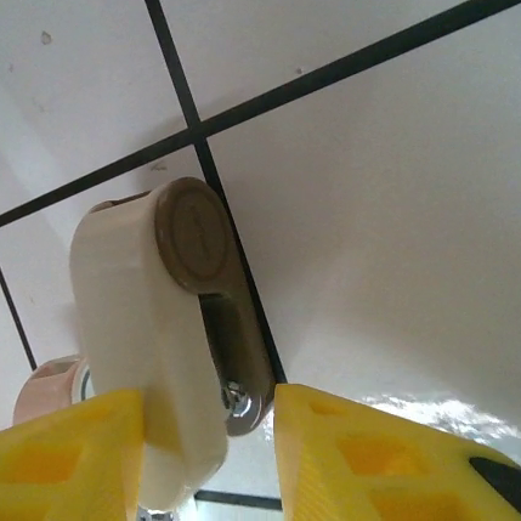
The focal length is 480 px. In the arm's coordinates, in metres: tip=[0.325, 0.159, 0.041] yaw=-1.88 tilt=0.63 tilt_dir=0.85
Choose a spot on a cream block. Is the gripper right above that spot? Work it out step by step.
Cream block: pixel (136, 303)
Spot straight below the gripper: (206, 411)
Gap right in the image ≈ -0.014 m
Gap up in the image ≈ 0.021 m
Image right, in the arm's axes = (cos(yaw), sin(yaw)) = (cos(-1.88), sin(-1.88)) = (-0.304, -0.953)
Image up, in the arm's axes = (-sin(yaw), cos(yaw)) = (0.953, -0.304)
Move = gap right × image right + gap up × image up = -0.014 × (-0.304, -0.953) + 0.021 × (0.953, -0.304) = (0.024, 0.007) m
Goal = tip + move = (0.325, 0.159) + (0.024, 0.007) = (0.349, 0.166) m
Distance to move = √(0.024² + 0.007²) = 0.025 m
Lined up (within 0.02 m)? 0.025 ≥ 0.02, so no
